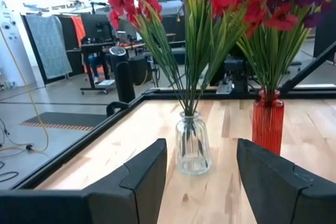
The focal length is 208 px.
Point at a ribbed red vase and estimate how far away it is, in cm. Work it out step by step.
Position in the image: (267, 120)
Opposite edges: (252, 123), (282, 124)
Apparent span = sqrt((282 - 252)^2 + (124 - 123)^2) = 30 px
Physical span ≈ 5.0 cm
Distance from the camera = focal length * physical span / apparent span = 208 * 5.0 / 30 = 34.7 cm
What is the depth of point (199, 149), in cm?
33.4
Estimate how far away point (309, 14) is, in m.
0.270
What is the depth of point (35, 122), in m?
3.031
